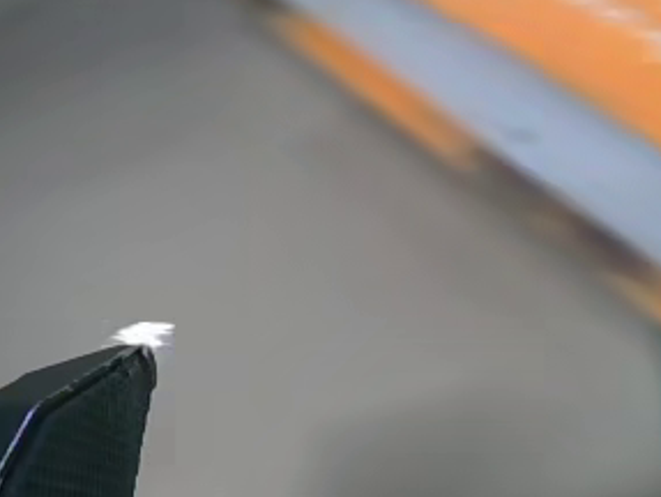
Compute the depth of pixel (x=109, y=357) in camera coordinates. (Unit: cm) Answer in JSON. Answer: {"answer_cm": 9.5}
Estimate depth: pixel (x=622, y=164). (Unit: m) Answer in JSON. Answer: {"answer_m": 0.118}
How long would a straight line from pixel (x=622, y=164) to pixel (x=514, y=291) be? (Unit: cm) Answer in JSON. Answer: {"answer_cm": 4.7}
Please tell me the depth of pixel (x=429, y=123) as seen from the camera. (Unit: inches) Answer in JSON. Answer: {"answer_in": 6.1}
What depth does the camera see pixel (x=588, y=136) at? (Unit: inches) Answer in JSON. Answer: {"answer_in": 4.7}
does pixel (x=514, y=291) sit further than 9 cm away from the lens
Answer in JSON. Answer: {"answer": true}
